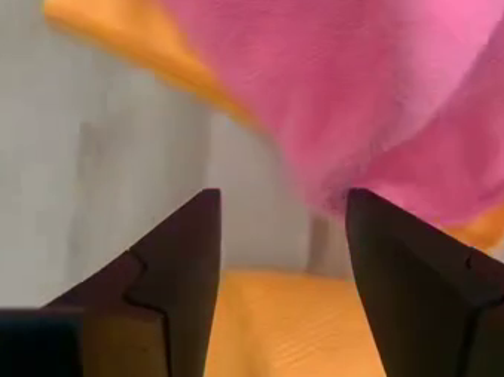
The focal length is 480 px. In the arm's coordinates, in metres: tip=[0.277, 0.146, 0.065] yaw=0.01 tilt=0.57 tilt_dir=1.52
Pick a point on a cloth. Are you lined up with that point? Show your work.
Cloth: pixel (103, 5)
Spot straight below the gripper: (265, 213)
Error right in the image ~ -0.066 m
Error up in the image ~ 0.083 m
Image right, in the arm's axes = (cos(yaw), sin(yaw)) = (cos(0.01), sin(0.01)) = (1.000, 0.010)
Image up, in the arm's axes = (-sin(yaw), cos(yaw)) = (-0.010, 1.000)
Move = error right * image right + error up * image up = -0.066 * (1.000, 0.010) + 0.083 * (-0.010, 1.000) = (-0.067, 0.082) m
New position = tip + move = (0.277, 0.146) + (-0.067, 0.082) = (0.210, 0.228) m
Distance to move = sqrt((-0.067)**2 + 0.082**2) = 0.106 m
Lined up (within 0.02 m)? 0.106 >= 0.02, so no
